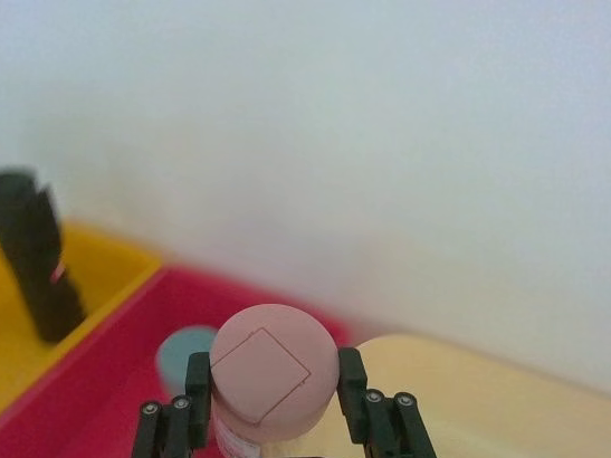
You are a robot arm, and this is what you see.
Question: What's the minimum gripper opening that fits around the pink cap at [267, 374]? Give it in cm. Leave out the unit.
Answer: 4.8

